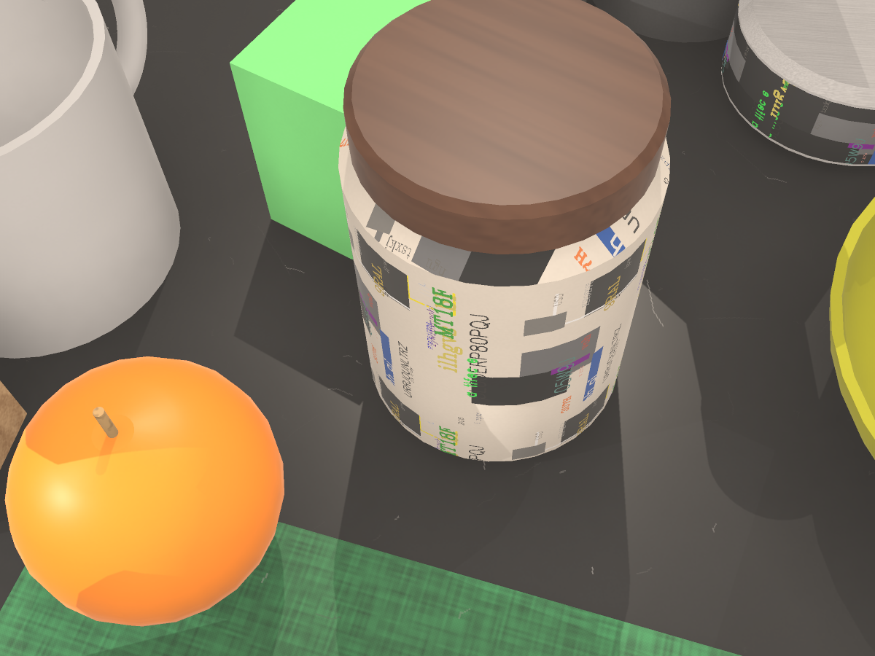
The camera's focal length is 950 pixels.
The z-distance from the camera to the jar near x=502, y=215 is 184 mm.
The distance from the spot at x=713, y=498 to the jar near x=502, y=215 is 127 mm.
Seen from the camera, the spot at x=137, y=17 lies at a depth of 326 mm.
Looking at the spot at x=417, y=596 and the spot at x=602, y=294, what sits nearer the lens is the spot at x=602, y=294.
